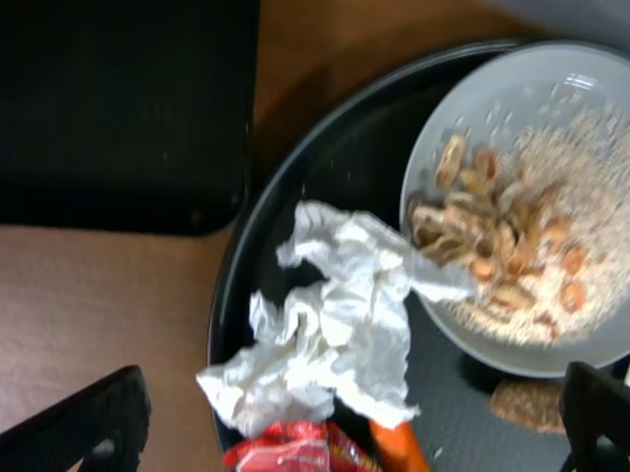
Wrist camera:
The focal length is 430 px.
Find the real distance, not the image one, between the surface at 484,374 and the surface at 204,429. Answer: 172 mm
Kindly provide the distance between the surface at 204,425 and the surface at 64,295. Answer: 107 mm
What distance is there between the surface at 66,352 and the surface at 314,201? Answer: 163 mm
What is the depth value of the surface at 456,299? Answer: 244 mm
